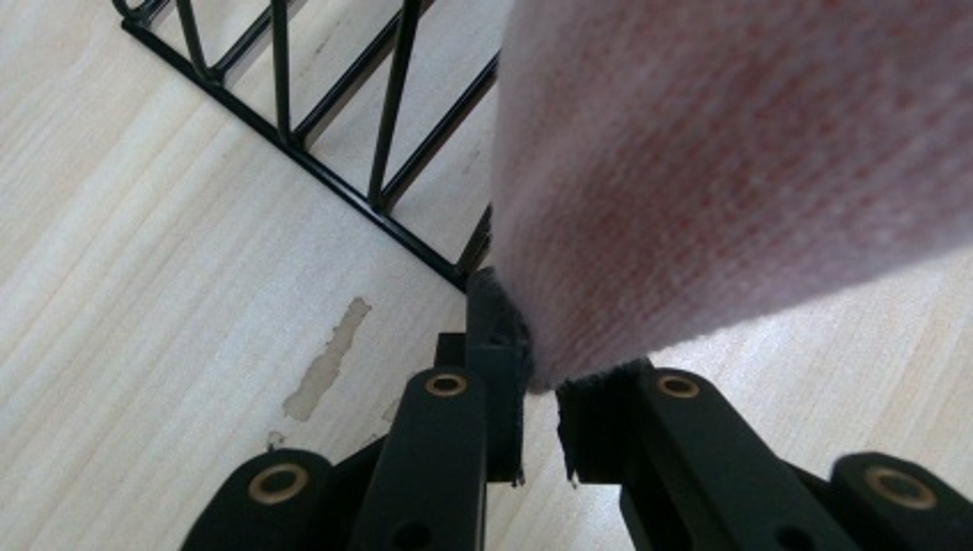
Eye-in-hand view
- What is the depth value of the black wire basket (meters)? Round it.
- 0.15 m
